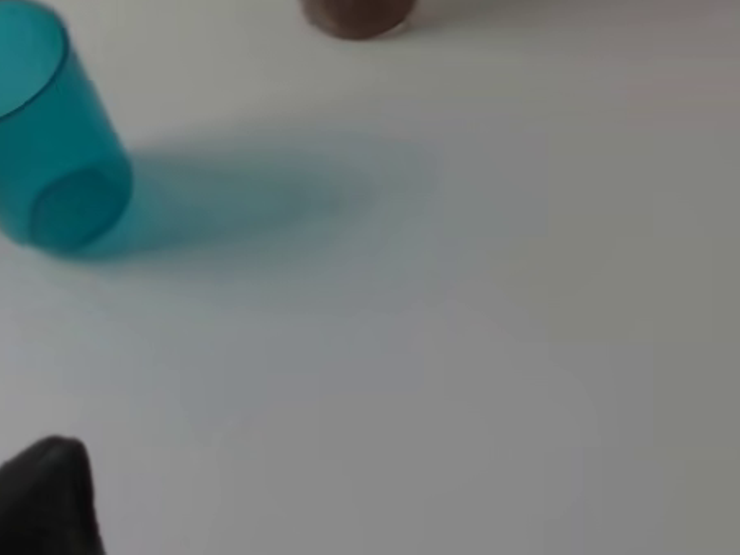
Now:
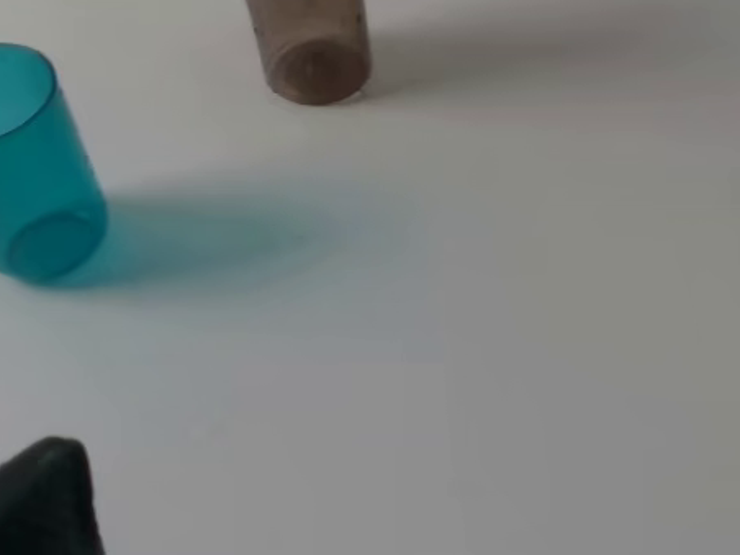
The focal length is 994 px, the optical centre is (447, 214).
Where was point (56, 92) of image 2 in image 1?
[69, 56]
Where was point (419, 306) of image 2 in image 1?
[472, 283]
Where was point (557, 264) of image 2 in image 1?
[626, 233]
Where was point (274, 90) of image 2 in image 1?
[311, 22]
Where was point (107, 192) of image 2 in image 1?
[131, 150]
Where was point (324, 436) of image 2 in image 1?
[370, 434]
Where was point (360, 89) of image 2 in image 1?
[406, 19]
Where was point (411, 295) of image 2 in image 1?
[463, 269]
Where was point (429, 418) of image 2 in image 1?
[483, 415]
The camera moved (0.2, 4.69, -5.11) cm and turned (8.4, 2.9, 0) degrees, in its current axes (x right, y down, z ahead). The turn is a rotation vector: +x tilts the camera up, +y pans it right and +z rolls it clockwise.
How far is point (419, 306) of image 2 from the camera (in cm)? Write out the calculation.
Match in image 1: (472, 283)
Lens distortion: small
Corrected for the turn = (472, 283) rotated by (-8.4, -2.9, 0) degrees = (422, 432)
Shift in y = 432 - 306 = 126 px
Pixels from centre = 432 - 214 = 218 px
Depth = (focal length * move down - pixels from centre * move ahead) / shift = (994 * 4.69 - 218 * (-5.11)) / 126 = (4661.86 - (-1113.98)) / 126 = 5775.84 / 126 = 45.8 cm
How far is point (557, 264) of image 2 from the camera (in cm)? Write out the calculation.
Match in image 1: (626, 233)
Lens distortion: small
Corrected for the turn = (626, 233) rotated by (-8.4, -2.9, 0) degrees = (576, 380)
Shift in y = 380 - 264 = 116 px
Pixels from centre = 380 - 214 = 166 px
Depth = (focal length * move down - pixels from centre * move ahead) / shift = (994 * 4.69 - 166 * (-5.11)) / 116 = (4661.86 - (-848.26)) / 116 = 5510.12 / 116 = 47.5 cm
